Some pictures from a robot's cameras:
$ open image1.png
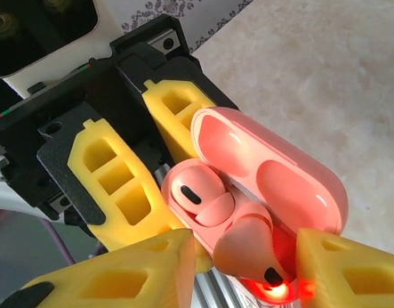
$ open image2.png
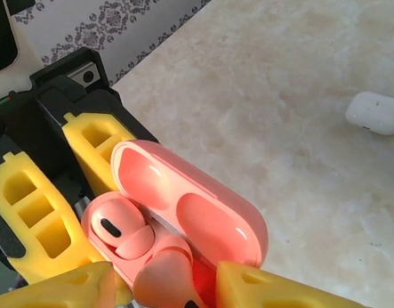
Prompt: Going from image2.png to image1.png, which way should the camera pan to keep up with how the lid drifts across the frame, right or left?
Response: Right.

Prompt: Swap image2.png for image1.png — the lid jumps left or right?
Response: Right.

